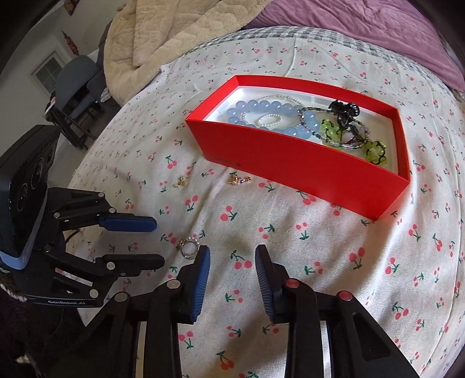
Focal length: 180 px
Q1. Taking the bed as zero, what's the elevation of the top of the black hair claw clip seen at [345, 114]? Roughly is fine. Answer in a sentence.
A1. Its top is 5cm up.

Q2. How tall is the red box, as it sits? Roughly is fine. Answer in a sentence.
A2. Its top is 5cm up.

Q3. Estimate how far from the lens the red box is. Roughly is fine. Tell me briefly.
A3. Depth: 10cm.

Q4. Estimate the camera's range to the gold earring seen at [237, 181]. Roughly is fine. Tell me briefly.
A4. 17cm.

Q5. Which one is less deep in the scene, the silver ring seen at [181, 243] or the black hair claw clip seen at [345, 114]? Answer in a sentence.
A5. The black hair claw clip sits closer.

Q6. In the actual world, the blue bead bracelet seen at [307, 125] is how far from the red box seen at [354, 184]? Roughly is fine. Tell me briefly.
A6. roughly 6cm

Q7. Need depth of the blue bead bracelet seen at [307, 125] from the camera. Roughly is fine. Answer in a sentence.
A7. The camera is 12cm from the blue bead bracelet seen at [307, 125].

